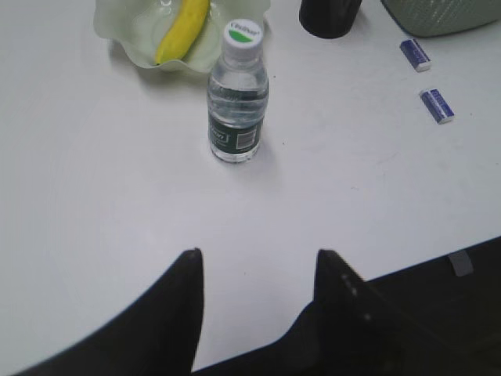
**how far ahead of the gripper tips is the bottle seen at <239, 84> along its axis
(Unit: inches) Roughly is fine. Digits only.**
9

**You're looking through the wrist camera. How would you move to aim straight at the bottle seen at <239, 84>, in inches? Roughly is fine. Digits only. Use signs: + is right and up.**
-1, 1

